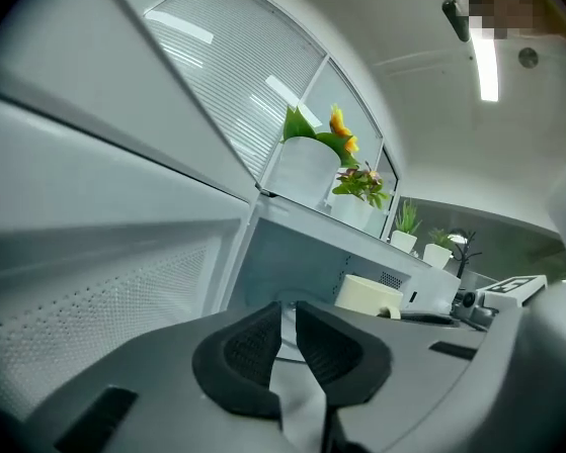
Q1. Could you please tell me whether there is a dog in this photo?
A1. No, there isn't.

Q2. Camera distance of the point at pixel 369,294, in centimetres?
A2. Roughly 14.2 cm.

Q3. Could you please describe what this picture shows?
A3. A dark two-fingered gripper points toward the open interior of what looks like a microwave holding a cream-coloured object, with several potted plants along the top and windows with blinds behind them.

